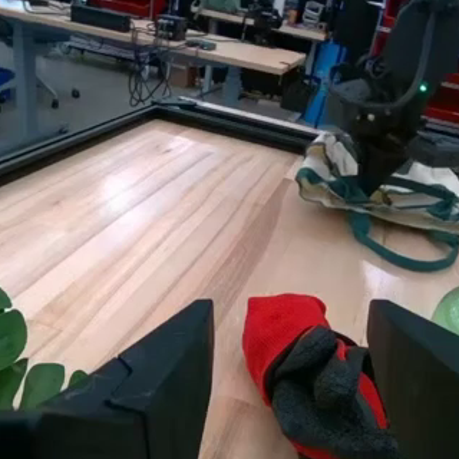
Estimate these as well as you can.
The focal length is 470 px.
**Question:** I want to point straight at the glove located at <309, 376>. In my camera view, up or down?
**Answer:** down

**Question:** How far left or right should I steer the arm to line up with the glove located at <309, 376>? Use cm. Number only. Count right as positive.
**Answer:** 1.9

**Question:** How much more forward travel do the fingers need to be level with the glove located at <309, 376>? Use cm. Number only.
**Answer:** 11.0

